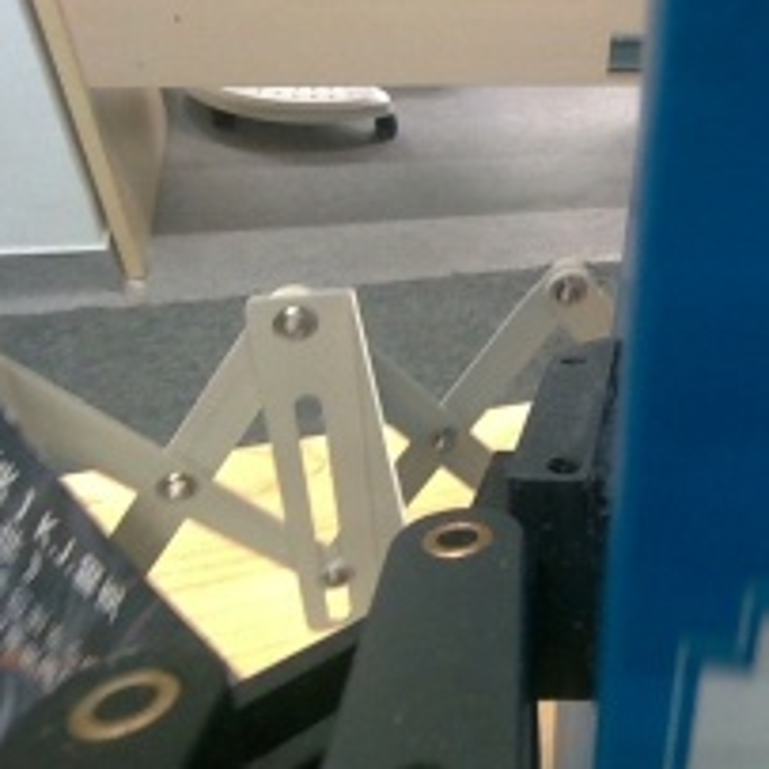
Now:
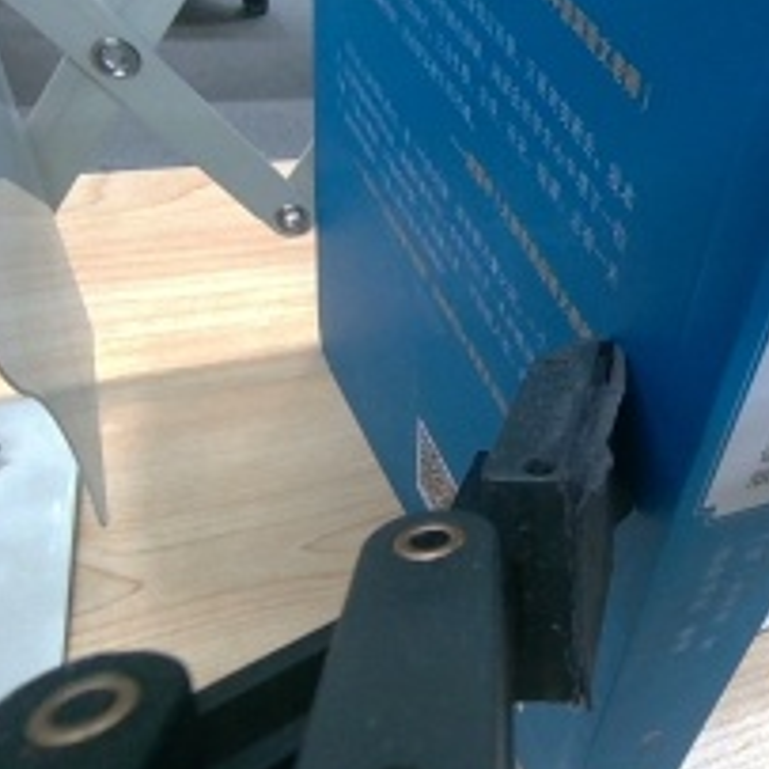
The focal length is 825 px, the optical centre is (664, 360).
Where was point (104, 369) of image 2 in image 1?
hidden
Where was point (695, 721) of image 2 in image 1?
out of view
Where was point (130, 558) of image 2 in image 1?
out of view
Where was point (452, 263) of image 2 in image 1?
hidden
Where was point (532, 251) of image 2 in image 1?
out of view
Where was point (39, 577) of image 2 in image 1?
out of view
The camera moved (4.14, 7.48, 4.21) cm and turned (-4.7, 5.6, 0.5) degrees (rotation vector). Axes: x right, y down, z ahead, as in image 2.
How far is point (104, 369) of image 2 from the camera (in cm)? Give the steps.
Same point in image 1: hidden, so can't triangulate
Depth by eye ≈ 24.4 cm
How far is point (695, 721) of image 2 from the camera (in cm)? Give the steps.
Same point in image 1: out of view, so can't triangulate
Depth by eye ≈ 15.2 cm
